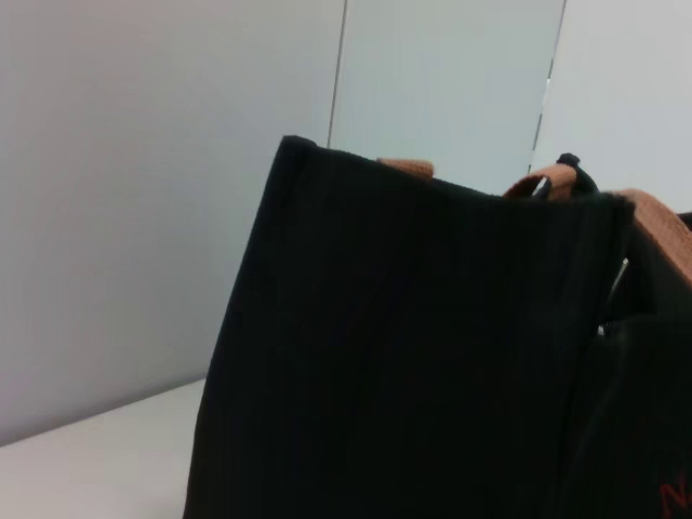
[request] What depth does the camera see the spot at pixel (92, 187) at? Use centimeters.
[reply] 36.2 centimeters
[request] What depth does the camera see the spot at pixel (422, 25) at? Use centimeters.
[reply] 56.5 centimeters
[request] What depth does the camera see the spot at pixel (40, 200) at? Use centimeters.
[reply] 34.1 centimeters
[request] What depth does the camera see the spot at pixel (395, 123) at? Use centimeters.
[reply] 57.4 centimeters
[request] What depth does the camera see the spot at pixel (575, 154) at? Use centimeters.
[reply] 80.4 centimeters
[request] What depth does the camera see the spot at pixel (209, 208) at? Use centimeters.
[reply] 43.2 centimeters
